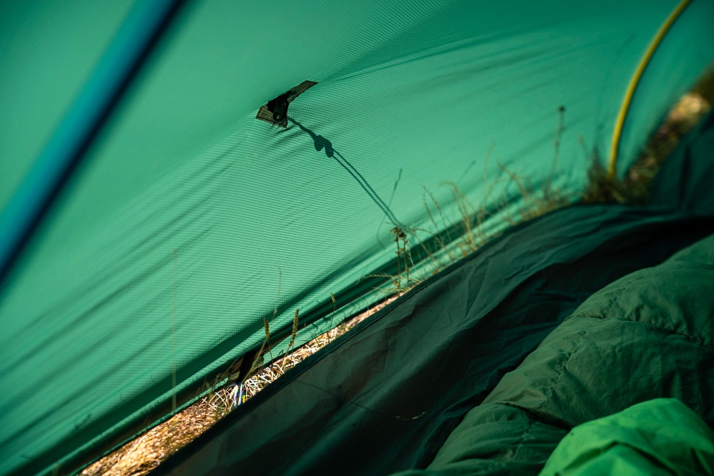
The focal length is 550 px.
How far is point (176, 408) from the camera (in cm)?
63.1
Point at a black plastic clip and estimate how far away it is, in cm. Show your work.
Location: (282, 105)
Edges: (262, 120), (313, 81)
Apparent size = sqrt((313 - 262)^2 + (120 - 81)^2) = 64 px
True size ≈ 7.0 cm
Distance = focal length * true size / apparent size = 550 * 7.0 / 64 = 60.2 cm
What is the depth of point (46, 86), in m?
0.48
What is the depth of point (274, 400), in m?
0.55
